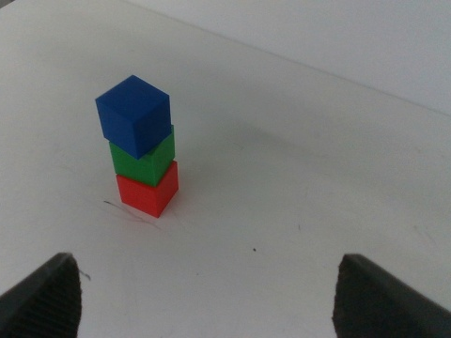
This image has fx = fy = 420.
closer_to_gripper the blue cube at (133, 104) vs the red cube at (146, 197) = the blue cube
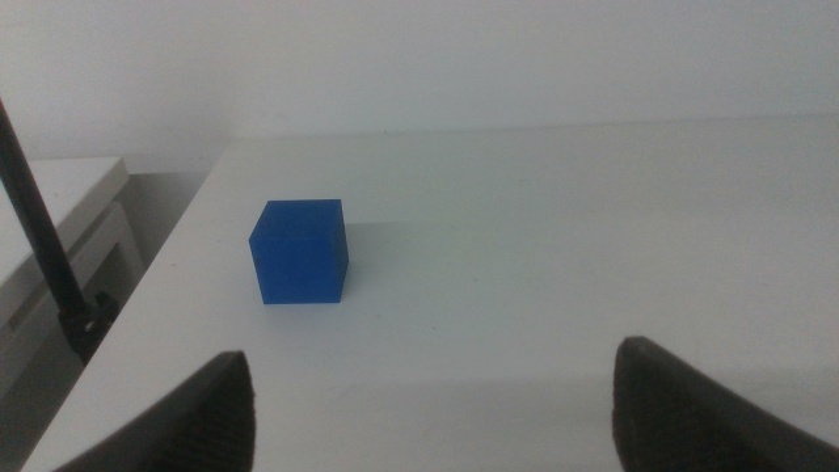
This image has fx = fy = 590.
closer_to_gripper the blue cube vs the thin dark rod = the blue cube
